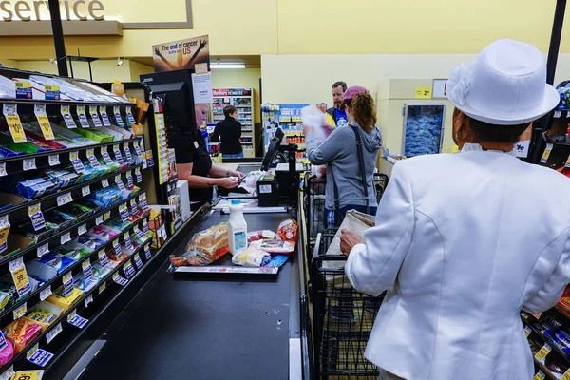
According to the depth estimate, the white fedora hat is 1.02 metres from the camera.
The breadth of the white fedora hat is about 0.26 metres.
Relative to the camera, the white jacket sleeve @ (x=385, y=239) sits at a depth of 1.11 metres.
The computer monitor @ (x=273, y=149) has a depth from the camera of 2.65 metres.
